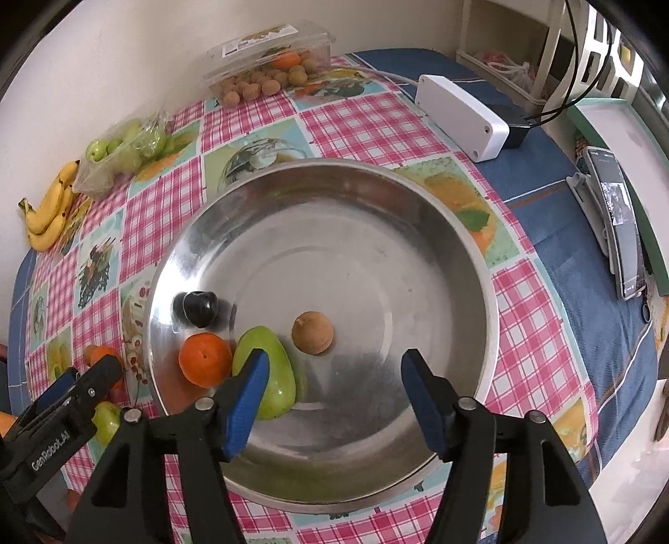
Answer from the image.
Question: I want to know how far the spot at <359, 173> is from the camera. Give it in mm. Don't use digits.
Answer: one hundred seventy-two millimetres

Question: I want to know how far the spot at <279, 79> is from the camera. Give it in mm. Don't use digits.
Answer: two hundred sixty-six millimetres

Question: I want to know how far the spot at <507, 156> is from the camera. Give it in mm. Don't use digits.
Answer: two hundred four millimetres

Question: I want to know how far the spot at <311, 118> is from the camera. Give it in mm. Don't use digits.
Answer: two hundred forty-one millimetres

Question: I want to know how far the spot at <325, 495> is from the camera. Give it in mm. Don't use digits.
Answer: one hundred nine millimetres

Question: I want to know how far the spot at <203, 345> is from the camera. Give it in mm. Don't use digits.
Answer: one hundred forty-four millimetres

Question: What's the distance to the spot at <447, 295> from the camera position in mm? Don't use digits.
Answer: one hundred fifty-six millimetres

